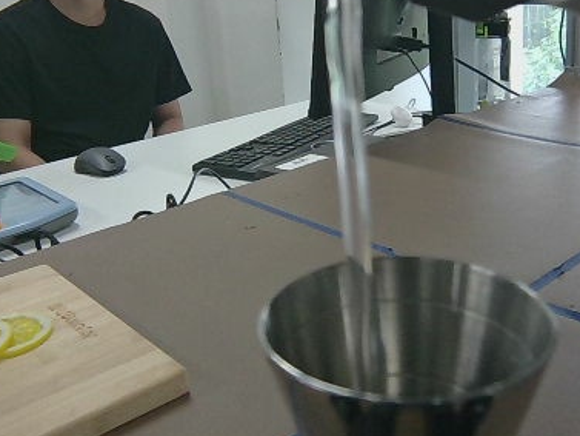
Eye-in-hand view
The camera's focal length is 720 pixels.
### Taking point 382,399 as the closer one, how much farther is point 436,67 (cm)?
102.3cm farther.

### Taking point 442,373 as the closer one, how much farther is point 437,207 (cm)?
57.3cm farther.

### how far away is point 65,48 from the camera in this shot
Answer in cm.
Somewhere near 167.8cm.

